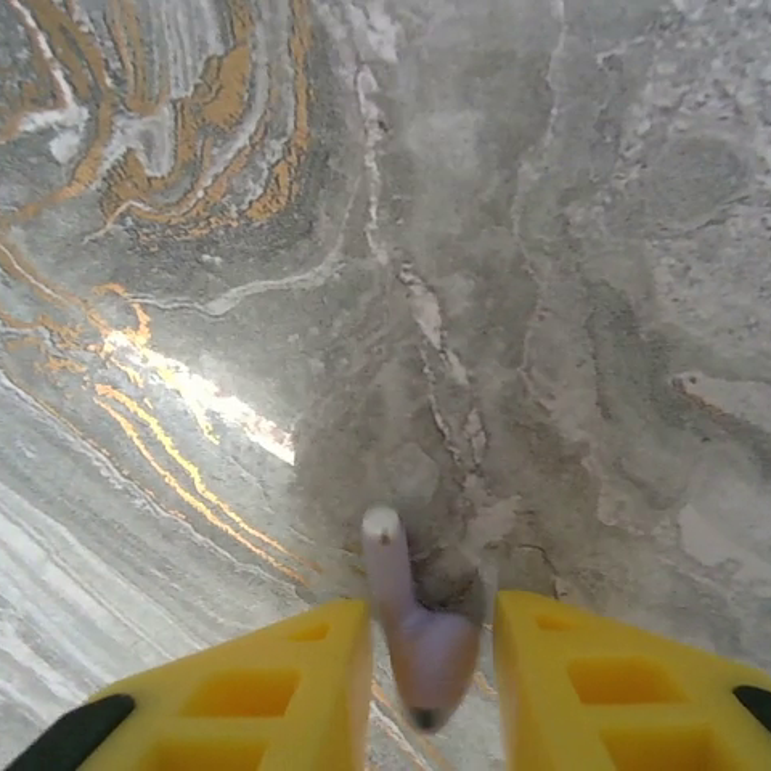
- Fingertips to the tiny pale lavender earbud: how far? (Unit: mm) Number only.
= 5
